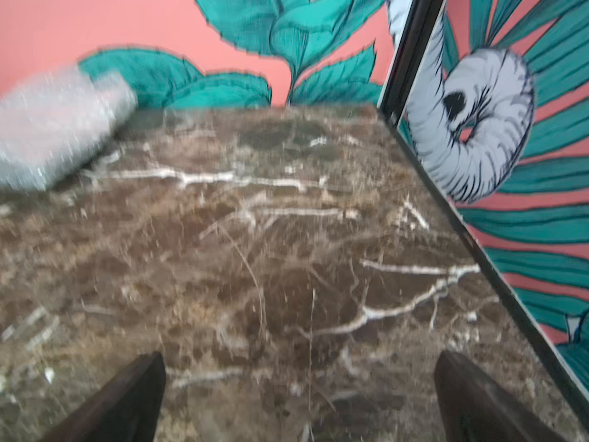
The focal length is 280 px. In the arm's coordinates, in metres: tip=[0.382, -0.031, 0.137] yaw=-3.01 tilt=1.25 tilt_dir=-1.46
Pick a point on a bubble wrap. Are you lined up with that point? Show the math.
Bubble wrap: at (22, 144)
Spot straight below the gripper: (284, 435)
Offset right in the picture: about -0.269 m
Offset up in the picture: about 0.205 m
Picture right, in the arm's axes = (cos(yaw), sin(yaw)) = (cos(-3.01), sin(-3.01)) = (-0.991, -0.131)
Picture up, in the arm's axes = (-sin(yaw), cos(yaw)) = (0.131, -0.991)
Move = offset right * picture right + offset up * picture up = -0.269 * (-0.991, -0.131) + 0.205 * (0.131, -0.991) = (0.293, -0.168) m
Goal = tip + move = (0.382, -0.031) + (0.293, -0.168) = (0.675, -0.199) m
Distance to move = sqrt(0.293^2 + (-0.168)^2) = 0.338 m
Lined up (within 0.02 m)? 0.338 >= 0.02, so no
